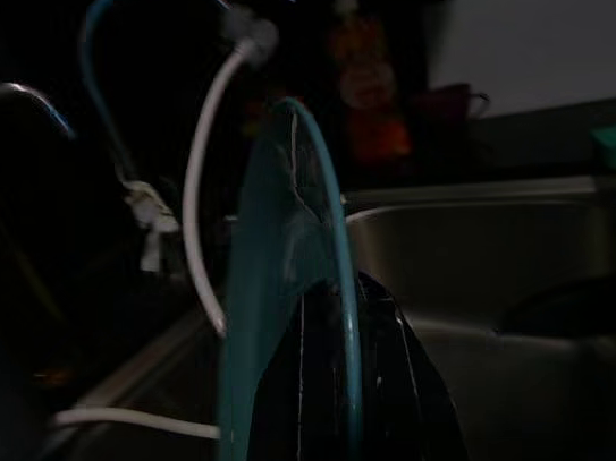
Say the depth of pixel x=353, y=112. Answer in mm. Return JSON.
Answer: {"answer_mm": 652}
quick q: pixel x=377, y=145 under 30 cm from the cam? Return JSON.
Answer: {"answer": false}
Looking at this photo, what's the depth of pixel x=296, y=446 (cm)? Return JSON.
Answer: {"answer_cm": 6.3}
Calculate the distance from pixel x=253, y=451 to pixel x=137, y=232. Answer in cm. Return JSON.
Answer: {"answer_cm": 49.0}
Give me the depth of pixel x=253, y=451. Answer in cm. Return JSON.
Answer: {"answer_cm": 6.2}
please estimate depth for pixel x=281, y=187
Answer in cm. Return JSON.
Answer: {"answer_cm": 19.1}
